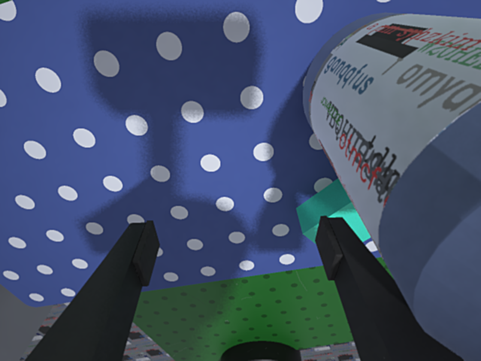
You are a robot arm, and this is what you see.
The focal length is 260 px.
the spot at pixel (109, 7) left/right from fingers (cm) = left by 5.2
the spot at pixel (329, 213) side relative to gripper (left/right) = right
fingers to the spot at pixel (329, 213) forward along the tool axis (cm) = 3.5
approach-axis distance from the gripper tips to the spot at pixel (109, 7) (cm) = 6.4
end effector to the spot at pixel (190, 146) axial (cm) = 6.0
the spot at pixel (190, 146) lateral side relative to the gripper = left
